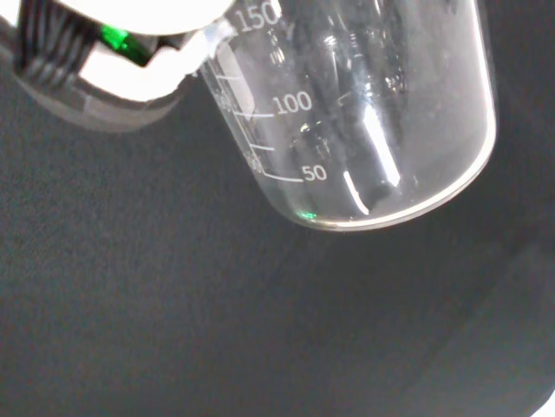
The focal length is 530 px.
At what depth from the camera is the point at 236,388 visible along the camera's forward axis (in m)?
0.405

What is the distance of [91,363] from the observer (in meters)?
0.338

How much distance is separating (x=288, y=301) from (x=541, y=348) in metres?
0.353

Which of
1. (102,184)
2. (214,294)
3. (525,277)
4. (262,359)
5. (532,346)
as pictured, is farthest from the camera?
(532,346)

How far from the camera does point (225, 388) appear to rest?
15.73 inches

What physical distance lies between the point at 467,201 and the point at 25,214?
1.033 feet

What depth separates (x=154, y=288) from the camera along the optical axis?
33.3cm

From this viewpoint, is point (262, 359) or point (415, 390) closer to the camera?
point (262, 359)

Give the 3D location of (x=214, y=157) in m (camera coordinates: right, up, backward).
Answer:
(-0.038, 0.030, -0.309)

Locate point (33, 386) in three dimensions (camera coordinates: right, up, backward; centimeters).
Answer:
(-15.0, -10.8, -32.6)

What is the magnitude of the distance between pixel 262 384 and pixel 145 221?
0.590 feet

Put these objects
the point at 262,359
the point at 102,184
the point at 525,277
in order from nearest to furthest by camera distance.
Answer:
1. the point at 102,184
2. the point at 262,359
3. the point at 525,277

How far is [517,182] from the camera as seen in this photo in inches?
17.15

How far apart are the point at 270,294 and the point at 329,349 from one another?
3.51 inches

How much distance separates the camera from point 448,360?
1.687ft

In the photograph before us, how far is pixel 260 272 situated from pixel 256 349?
0.225ft

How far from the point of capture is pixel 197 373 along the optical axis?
380 millimetres

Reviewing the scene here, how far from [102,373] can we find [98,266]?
8.1 cm

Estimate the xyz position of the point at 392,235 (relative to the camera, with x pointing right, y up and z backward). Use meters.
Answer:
(0.085, -0.020, -0.403)

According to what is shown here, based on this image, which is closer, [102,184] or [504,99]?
[102,184]

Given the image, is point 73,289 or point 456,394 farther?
point 456,394

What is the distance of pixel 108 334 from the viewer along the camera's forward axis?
33.4 cm

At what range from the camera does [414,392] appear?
51.3 cm
